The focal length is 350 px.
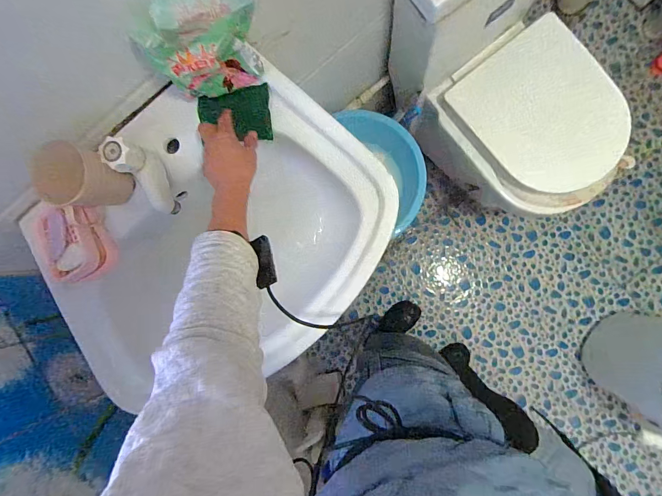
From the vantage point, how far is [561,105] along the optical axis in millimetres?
924

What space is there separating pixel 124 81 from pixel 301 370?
118.7 centimetres

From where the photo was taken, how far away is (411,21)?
73.9 cm

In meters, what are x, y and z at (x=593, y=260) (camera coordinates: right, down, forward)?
(0.985, 0.046, 1.305)

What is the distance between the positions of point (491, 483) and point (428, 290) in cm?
117.3

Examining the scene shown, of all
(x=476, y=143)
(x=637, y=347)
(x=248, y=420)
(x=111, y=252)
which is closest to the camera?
(x=248, y=420)

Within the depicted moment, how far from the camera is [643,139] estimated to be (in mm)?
1312

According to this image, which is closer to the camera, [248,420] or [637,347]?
[248,420]

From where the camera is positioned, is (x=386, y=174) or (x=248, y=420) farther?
(x=386, y=174)

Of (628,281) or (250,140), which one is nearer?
(250,140)

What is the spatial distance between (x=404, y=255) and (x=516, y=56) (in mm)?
745

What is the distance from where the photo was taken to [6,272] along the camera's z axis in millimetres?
739

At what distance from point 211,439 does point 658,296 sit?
5.455 ft

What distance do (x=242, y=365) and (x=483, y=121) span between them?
94.0 centimetres

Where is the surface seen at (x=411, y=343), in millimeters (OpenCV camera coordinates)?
(320, 378, 1375)

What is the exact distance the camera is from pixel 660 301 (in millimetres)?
1278

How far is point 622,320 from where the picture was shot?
1288 mm

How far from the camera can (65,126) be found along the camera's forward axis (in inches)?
18.97

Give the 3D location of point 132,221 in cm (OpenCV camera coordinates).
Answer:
(-34.6, -4.7, 60.6)

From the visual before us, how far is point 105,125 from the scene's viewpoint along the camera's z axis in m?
0.538

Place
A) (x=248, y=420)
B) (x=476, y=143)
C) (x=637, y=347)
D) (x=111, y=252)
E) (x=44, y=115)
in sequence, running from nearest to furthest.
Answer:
(x=248, y=420) → (x=44, y=115) → (x=111, y=252) → (x=476, y=143) → (x=637, y=347)

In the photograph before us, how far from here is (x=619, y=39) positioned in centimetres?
133.6

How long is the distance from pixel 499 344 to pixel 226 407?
1.338 metres
